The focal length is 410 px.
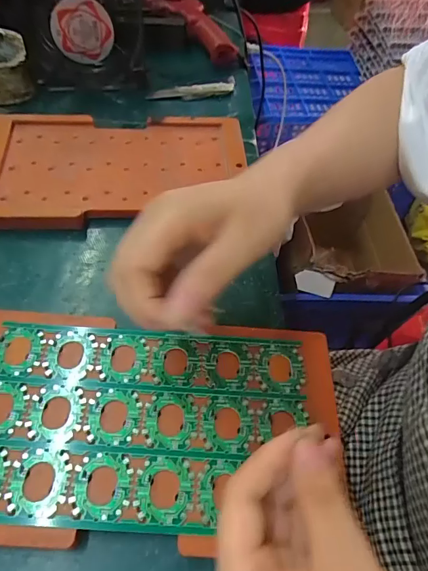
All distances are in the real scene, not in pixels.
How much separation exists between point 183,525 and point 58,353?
131 mm

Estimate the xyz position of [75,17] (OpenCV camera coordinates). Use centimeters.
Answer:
(-13.4, -25.7, 41.7)

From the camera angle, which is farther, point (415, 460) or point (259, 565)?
point (415, 460)

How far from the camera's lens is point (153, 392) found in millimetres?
252

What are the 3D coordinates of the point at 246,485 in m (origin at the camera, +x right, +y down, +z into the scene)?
(0.014, 0.085, 0.169)

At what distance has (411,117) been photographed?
31.5cm

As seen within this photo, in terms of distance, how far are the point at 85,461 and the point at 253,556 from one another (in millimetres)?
114

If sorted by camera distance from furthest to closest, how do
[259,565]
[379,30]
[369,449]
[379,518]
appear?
[379,30] > [369,449] > [379,518] > [259,565]

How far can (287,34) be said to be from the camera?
4.595 ft

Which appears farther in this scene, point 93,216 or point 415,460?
point 93,216

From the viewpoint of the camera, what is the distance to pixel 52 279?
31.9cm

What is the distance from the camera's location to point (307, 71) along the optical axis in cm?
125.1

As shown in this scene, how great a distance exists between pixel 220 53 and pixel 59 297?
1.230 feet

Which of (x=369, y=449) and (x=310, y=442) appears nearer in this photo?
(x=310, y=442)

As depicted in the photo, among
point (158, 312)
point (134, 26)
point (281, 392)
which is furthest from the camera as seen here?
point (134, 26)

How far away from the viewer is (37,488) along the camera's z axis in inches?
8.36

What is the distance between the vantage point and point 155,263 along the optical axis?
200 mm

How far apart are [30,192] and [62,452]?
230 mm

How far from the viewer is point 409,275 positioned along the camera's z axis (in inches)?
37.32

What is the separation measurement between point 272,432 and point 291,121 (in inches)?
38.69

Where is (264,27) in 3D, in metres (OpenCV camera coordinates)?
(0.155, -0.790, 1.353)

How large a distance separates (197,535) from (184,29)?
545 mm

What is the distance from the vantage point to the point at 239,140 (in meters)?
0.42
